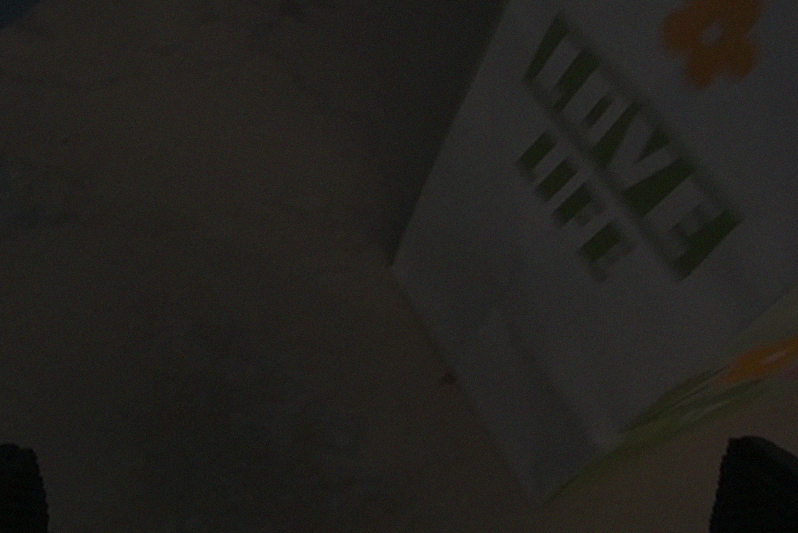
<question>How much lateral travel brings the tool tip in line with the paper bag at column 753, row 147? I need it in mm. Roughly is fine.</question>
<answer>right by 81 millimetres</answer>
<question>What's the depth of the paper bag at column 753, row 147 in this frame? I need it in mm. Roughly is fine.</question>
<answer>161 millimetres</answer>
